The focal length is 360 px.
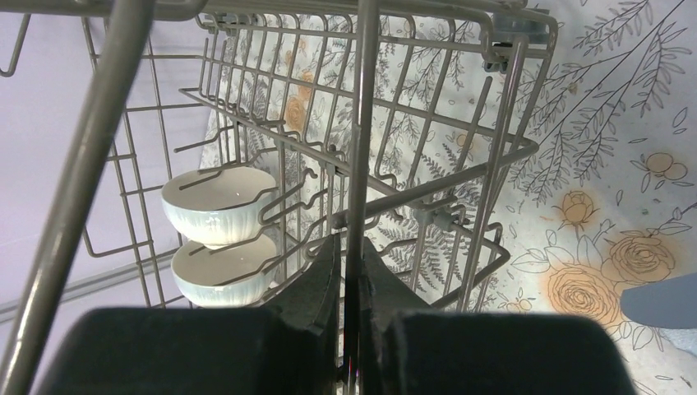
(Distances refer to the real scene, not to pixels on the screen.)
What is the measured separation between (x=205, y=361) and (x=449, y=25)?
0.255 m

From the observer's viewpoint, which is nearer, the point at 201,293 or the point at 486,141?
the point at 486,141

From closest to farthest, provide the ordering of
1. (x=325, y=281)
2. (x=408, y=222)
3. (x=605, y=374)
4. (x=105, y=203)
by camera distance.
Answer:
(x=605, y=374), (x=325, y=281), (x=408, y=222), (x=105, y=203)

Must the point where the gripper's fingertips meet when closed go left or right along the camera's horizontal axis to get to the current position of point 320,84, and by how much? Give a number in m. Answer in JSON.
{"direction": "left", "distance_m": 0.031}

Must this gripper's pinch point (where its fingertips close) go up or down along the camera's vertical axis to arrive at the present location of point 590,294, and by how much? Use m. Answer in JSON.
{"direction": "down", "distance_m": 0.037}

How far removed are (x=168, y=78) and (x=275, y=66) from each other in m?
0.212

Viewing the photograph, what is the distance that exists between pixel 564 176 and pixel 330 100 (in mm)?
220

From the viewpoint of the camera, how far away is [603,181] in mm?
192

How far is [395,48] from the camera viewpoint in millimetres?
275

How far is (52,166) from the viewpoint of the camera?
499 mm

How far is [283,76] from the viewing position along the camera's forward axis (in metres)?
0.395

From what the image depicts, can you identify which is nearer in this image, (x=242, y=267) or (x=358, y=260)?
(x=358, y=260)

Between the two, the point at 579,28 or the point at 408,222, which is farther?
the point at 408,222

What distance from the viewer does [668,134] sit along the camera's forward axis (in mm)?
167

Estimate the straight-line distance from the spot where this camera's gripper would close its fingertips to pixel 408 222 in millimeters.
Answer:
168

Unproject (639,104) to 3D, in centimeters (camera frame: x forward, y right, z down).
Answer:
(17.3, 14.2, -4.7)

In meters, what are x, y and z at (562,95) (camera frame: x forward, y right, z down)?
(0.197, 0.118, -0.059)

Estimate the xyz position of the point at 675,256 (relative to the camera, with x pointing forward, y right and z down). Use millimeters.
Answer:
(177, 163, 27)

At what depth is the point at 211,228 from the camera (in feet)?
1.123

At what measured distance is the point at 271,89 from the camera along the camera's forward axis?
1.381 ft

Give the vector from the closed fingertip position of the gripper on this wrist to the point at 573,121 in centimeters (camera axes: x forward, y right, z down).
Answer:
(4.6, 12.4, -6.3)

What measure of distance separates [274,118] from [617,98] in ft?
1.122

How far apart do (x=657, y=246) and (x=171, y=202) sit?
1.211ft

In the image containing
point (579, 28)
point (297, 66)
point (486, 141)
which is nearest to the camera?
point (579, 28)

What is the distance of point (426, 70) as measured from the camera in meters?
0.259

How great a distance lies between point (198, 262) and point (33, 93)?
28.9 centimetres

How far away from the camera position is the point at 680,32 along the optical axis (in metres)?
0.157
